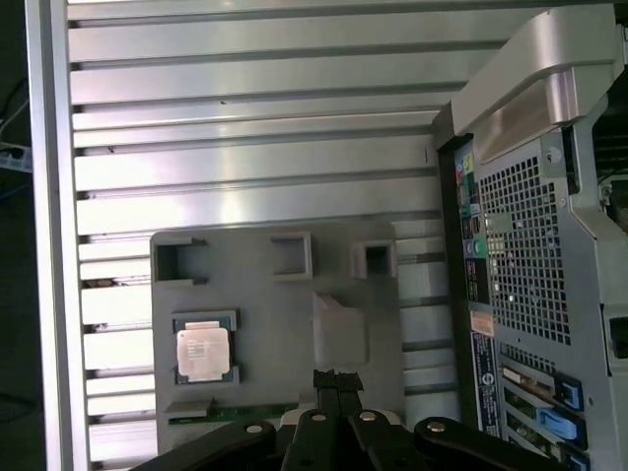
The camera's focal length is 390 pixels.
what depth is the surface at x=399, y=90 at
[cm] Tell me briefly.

Relative to the camera, the surface at x=399, y=90 sits at a depth of 36.7 centimetres.

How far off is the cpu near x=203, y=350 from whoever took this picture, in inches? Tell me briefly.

Seen from the camera, the cpu near x=203, y=350 lies at a depth of 12.8 inches.

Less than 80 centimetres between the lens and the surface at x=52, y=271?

yes

